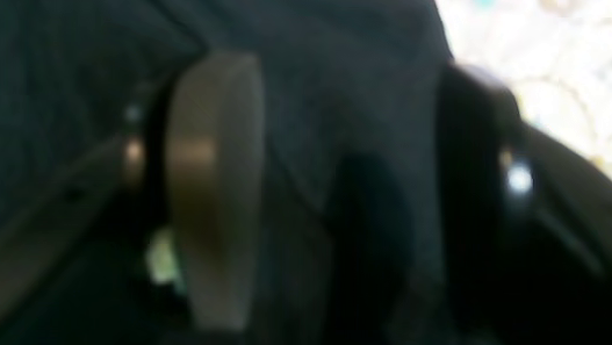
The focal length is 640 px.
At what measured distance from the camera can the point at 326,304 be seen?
193mm

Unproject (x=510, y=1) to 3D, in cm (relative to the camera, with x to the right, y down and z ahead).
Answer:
(6.2, -5.2, 18.9)

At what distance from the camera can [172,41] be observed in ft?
0.674

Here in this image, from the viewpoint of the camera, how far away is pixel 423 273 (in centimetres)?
18.7

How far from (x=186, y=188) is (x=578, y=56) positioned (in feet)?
0.466

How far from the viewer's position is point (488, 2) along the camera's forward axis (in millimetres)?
190

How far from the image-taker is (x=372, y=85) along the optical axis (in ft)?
0.626

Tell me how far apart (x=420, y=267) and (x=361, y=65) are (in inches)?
2.47

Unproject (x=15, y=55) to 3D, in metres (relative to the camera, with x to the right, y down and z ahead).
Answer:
(-0.097, -0.040, 0.217)

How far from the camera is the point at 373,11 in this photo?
0.633ft

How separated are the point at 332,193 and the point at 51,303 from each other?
12.7cm

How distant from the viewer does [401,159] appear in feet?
0.614

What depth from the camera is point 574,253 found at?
7.5 cm

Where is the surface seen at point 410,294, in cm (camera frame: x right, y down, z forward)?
(3.1, 3.6, 18.7)

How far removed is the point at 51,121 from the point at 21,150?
0.014 m

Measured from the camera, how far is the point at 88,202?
8.4cm

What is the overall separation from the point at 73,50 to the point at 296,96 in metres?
0.078
